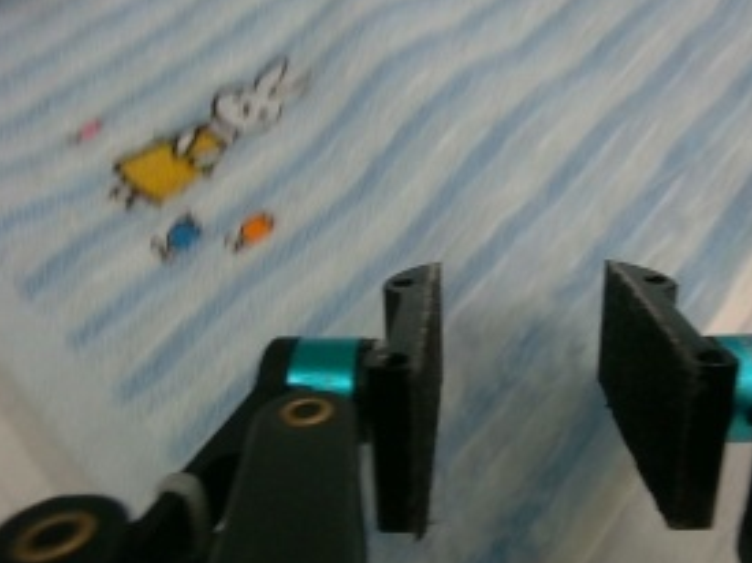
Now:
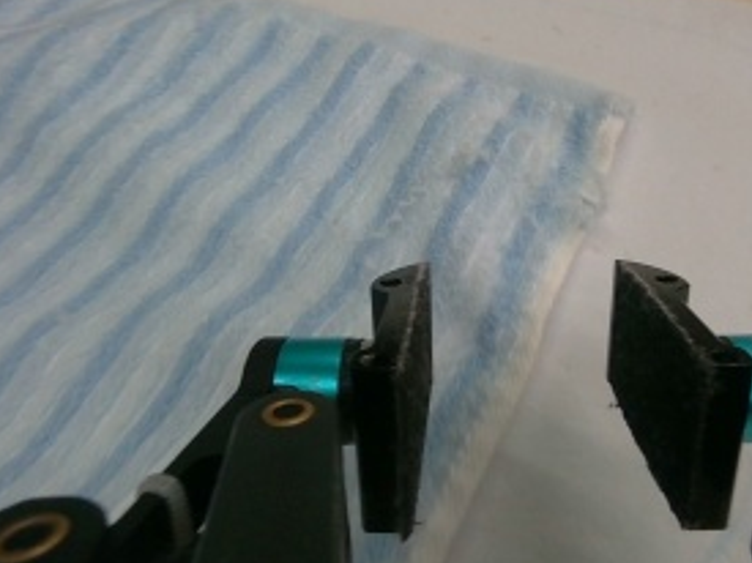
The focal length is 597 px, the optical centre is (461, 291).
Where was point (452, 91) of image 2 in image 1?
out of view
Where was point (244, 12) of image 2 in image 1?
out of view
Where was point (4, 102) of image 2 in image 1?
out of view
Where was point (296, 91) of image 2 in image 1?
out of view
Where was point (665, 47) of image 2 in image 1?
out of view
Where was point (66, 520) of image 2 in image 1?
on the gripper
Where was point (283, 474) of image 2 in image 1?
on the gripper
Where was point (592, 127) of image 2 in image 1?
out of view
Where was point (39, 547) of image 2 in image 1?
on the gripper
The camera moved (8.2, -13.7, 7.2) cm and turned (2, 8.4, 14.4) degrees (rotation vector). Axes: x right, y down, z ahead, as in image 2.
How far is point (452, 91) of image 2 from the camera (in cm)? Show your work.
In image 1: out of view, so can't triangulate
Depth ≈ 18.4 cm
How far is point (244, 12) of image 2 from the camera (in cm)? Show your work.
In image 1: out of view, so can't triangulate
Depth ≈ 21.1 cm
